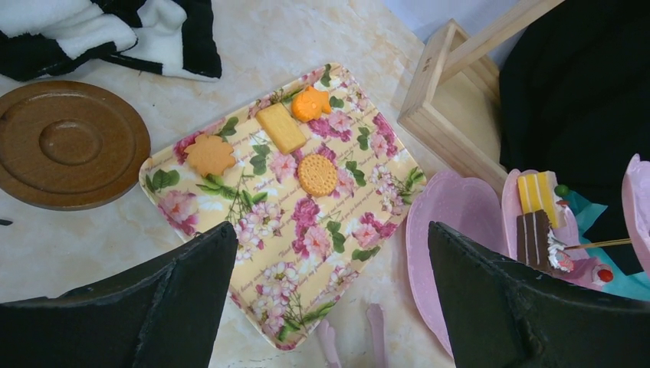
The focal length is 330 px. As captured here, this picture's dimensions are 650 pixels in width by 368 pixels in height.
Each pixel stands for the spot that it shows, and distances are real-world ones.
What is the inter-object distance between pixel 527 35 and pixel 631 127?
0.717 ft

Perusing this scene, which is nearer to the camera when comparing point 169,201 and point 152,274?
point 152,274

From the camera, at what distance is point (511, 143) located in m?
0.604

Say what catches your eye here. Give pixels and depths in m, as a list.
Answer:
- floral tray [306,231]: 0.353 m

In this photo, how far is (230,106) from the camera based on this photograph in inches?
14.04

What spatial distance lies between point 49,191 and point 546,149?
0.667 m

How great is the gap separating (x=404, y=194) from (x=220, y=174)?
0.244m

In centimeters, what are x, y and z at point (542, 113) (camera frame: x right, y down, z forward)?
(37.2, -12.4, 57.6)

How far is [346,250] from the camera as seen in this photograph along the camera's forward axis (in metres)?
0.371

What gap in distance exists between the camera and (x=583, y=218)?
49.1 centimetres

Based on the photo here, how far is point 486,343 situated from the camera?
9.1 cm

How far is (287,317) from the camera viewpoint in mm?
315

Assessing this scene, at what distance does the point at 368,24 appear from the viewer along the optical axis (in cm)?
53.1

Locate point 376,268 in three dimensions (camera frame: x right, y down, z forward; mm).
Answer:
(54, 99, 389)

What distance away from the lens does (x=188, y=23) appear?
0.334m

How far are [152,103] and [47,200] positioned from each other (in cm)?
12.1

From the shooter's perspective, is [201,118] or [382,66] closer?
[201,118]
